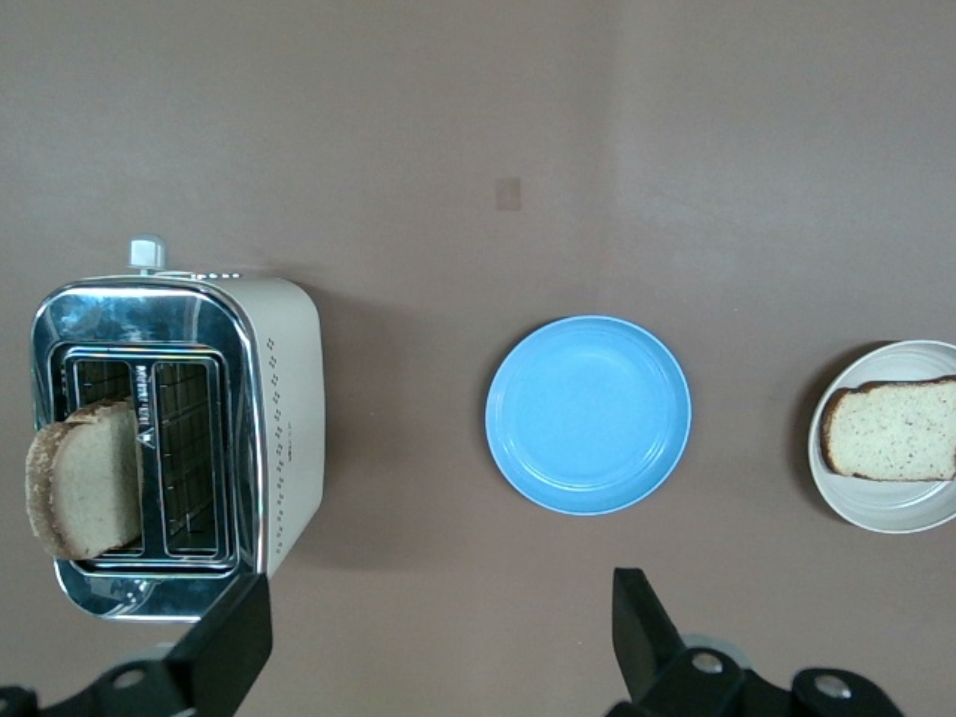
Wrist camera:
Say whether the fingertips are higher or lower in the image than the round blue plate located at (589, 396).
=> The fingertips are lower in the image.
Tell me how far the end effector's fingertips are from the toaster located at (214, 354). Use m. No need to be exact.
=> About 0.28 m from the toaster located at (214, 354).
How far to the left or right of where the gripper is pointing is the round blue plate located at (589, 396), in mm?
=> It's 114 mm to the right.
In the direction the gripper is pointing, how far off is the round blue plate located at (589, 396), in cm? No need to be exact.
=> Around 41 cm forward.
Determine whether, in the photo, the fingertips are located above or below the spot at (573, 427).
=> In the photo, the fingertips are below the spot at (573, 427).
